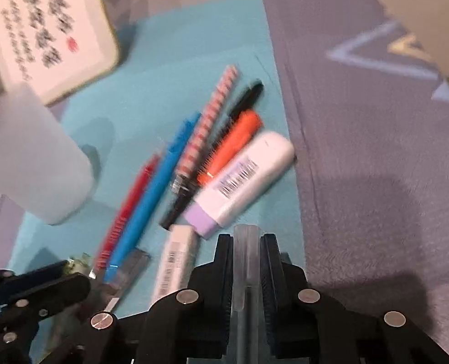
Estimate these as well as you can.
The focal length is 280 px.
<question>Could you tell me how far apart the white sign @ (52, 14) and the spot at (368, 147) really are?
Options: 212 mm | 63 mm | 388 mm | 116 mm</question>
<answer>388 mm</answer>
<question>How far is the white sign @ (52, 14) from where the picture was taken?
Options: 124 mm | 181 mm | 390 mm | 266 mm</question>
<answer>266 mm</answer>
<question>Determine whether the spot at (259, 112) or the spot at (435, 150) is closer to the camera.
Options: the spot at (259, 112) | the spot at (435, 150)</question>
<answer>the spot at (435, 150)</answer>
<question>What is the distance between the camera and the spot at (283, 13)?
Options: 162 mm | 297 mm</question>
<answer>297 mm</answer>
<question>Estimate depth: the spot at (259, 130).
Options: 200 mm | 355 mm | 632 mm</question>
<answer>200 mm</answer>
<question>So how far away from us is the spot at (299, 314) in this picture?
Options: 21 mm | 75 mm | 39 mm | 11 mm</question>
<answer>75 mm</answer>
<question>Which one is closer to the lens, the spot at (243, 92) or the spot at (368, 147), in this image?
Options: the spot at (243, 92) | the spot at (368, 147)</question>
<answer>the spot at (368, 147)</answer>
